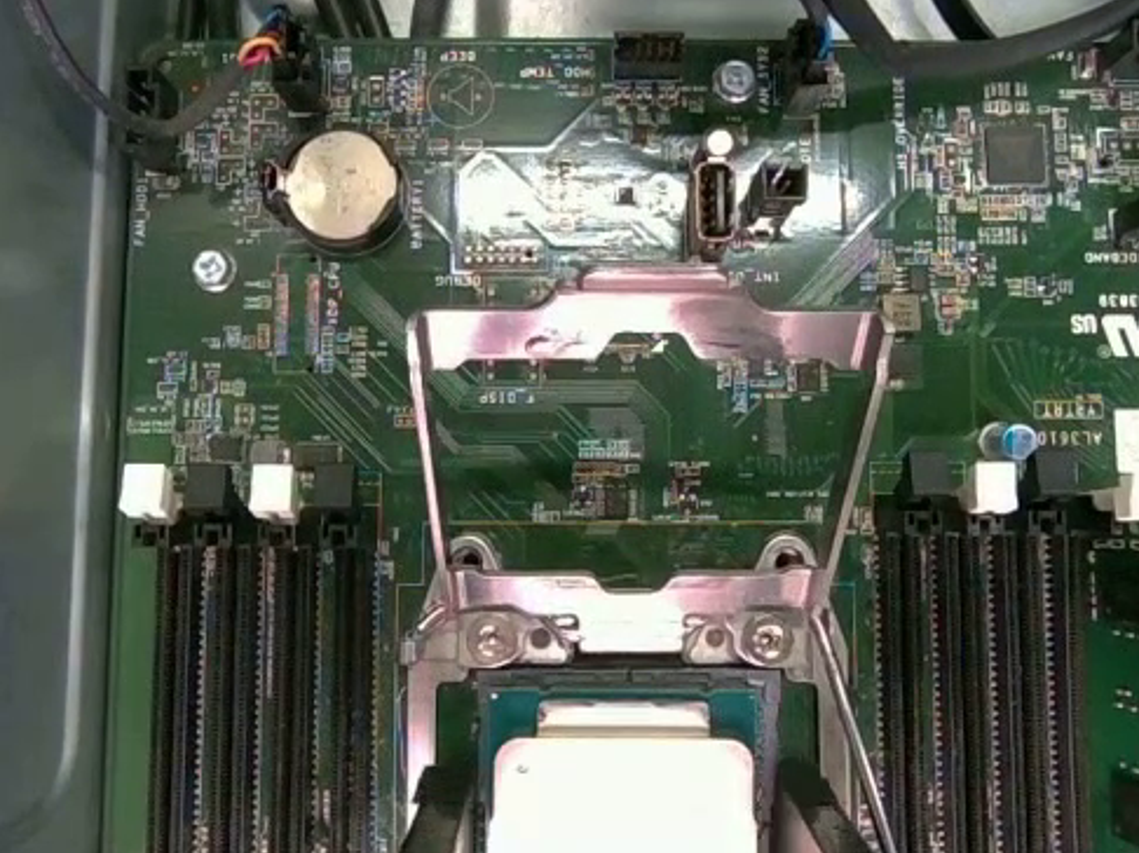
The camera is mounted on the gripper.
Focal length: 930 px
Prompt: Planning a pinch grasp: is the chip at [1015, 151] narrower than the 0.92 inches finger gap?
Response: yes

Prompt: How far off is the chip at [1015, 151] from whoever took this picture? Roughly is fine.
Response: Depth: 17 centimeters.

